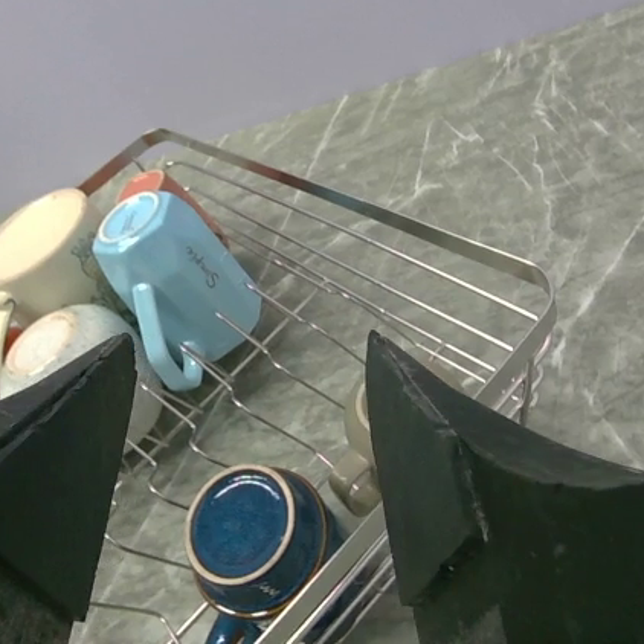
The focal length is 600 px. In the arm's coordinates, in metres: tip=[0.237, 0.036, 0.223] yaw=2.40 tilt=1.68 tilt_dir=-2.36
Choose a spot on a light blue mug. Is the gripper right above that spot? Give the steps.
Light blue mug: pixel (170, 269)
Spot straight below the gripper: (457, 617)
Error right in the picture ≈ -0.114 m
Error up in the picture ≈ 0.182 m
Picture right, in the arm's axes = (cos(yaw), sin(yaw)) = (cos(2.40), sin(2.40)) = (-0.737, 0.675)
Picture up, in the arm's axes = (-sin(yaw), cos(yaw)) = (-0.675, -0.737)
Move = error right × picture right + error up × picture up = -0.114 × (-0.737, 0.675) + 0.182 × (-0.675, -0.737) = (-0.039, -0.211) m
New position = tip + move = (0.237, 0.036) + (-0.039, -0.211) = (0.198, -0.175) m
Distance to move = √((-0.039)² + (-0.211)²) = 0.215 m
Lined up (within 0.02 m)? 0.215 ≥ 0.02, so no
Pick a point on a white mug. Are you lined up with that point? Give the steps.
White mug: pixel (54, 339)
Spot straight below the gripper: (457, 617)
Error right in the picture ≈ -0.192 m
Error up in the picture ≈ 0.149 m
Picture right, in the arm's axes = (cos(yaw), sin(yaw)) = (cos(2.40), sin(2.40)) = (-0.737, 0.675)
Picture up, in the arm's axes = (-sin(yaw), cos(yaw)) = (-0.675, -0.737)
Move = error right × picture right + error up × picture up = -0.192 × (-0.737, 0.675) + 0.149 × (-0.675, -0.737) = (0.041, -0.239) m
New position = tip + move = (0.237, 0.036) + (0.041, -0.239) = (0.278, -0.203) m
Distance to move = √(0.041² + (-0.239)²) = 0.242 m
Lined up (within 0.02 m)? 0.242 ≥ 0.02, so no
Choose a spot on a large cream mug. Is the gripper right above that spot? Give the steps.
Large cream mug: pixel (37, 263)
Spot straight below the gripper: (457, 617)
Error right in the picture ≈ -0.209 m
Error up in the picture ≈ 0.206 m
Picture right, in the arm's axes = (cos(yaw), sin(yaw)) = (cos(2.40), sin(2.40)) = (-0.737, 0.675)
Picture up, in the arm's axes = (-sin(yaw), cos(yaw)) = (-0.675, -0.737)
Move = error right × picture right + error up × picture up = -0.209 × (-0.737, 0.675) + 0.206 × (-0.675, -0.737) = (0.015, -0.293) m
New position = tip + move = (0.237, 0.036) + (0.015, -0.293) = (0.252, -0.257) m
Distance to move = √(0.015² + (-0.293)²) = 0.293 m
Lined up (within 0.02 m)? 0.293 ≥ 0.02, so no
